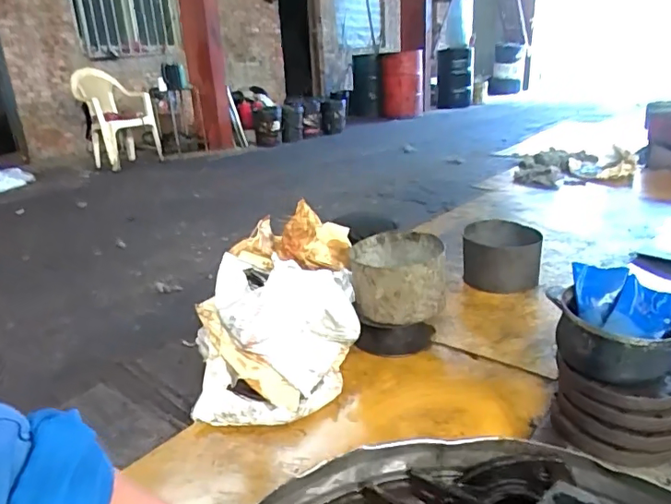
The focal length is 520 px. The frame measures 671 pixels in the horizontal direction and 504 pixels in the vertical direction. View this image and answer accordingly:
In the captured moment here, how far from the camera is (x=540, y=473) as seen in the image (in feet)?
1.91

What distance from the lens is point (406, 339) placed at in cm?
159.7

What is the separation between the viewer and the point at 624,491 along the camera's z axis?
20.95 inches

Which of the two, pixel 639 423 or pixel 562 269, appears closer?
pixel 639 423

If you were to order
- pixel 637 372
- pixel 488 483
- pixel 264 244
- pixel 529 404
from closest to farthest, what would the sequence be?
pixel 488 483, pixel 637 372, pixel 529 404, pixel 264 244

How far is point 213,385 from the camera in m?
1.36

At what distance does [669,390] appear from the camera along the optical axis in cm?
101.3

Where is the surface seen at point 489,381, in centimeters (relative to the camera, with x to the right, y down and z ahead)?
(41.7, 35.0, 141.3)

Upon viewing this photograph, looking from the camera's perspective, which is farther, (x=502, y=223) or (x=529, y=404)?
(x=502, y=223)

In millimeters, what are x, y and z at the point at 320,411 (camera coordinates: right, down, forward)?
(-39, 410, 1349)

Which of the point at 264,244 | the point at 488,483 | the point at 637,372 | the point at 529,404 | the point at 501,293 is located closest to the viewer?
the point at 488,483

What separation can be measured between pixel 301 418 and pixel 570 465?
0.84 meters

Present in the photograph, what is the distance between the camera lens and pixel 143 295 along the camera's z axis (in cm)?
211.7

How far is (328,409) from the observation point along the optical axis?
4.449 ft

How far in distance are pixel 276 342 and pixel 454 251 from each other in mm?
1323

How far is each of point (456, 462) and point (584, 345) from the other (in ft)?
1.75

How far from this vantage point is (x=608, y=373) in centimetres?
101.1

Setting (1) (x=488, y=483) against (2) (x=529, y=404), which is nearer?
(1) (x=488, y=483)

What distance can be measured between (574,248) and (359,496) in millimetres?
1907

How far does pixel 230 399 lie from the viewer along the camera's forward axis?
133.5 cm

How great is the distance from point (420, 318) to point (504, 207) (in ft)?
4.94

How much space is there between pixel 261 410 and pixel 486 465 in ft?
2.69

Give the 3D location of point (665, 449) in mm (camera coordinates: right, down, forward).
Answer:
(639, 381, 1013)
